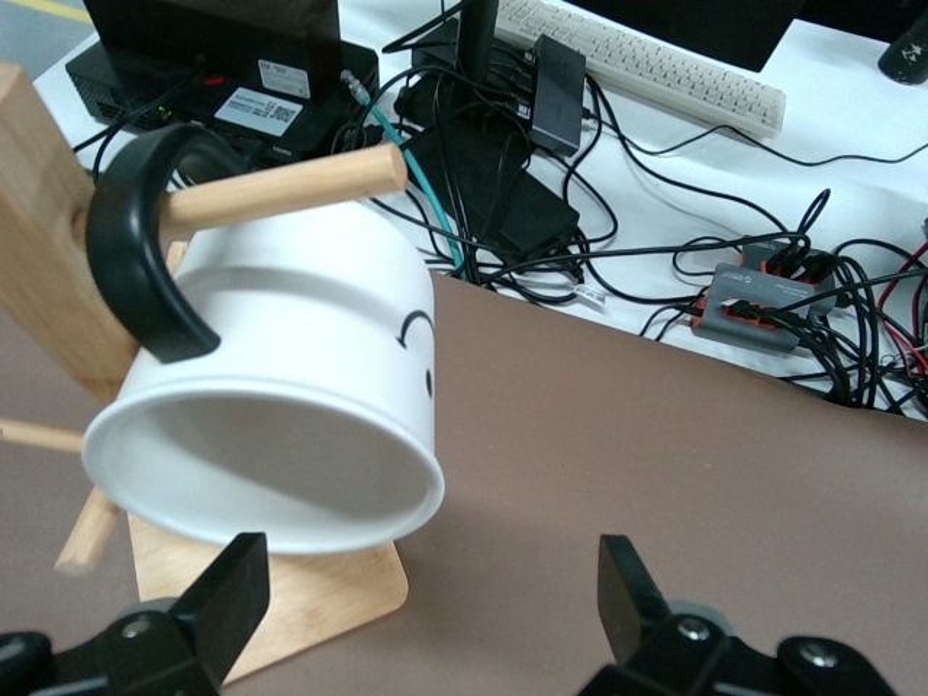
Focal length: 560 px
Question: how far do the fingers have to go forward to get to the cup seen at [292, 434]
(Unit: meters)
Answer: 0.021 m or so.

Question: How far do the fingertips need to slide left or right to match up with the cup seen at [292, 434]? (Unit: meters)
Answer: It comes to 0.047 m to the left.

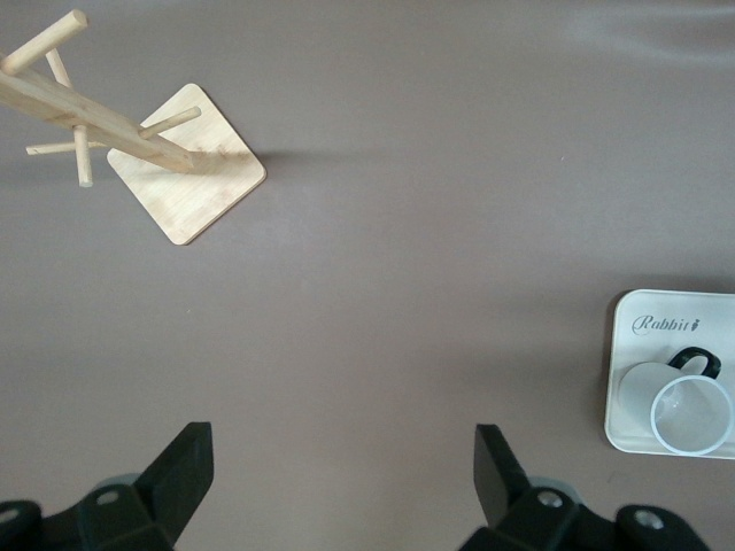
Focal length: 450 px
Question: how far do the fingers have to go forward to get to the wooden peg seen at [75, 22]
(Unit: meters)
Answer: 0.118 m or so.

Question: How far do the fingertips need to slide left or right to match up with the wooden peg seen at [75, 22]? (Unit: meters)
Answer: It comes to 0.166 m to the left.

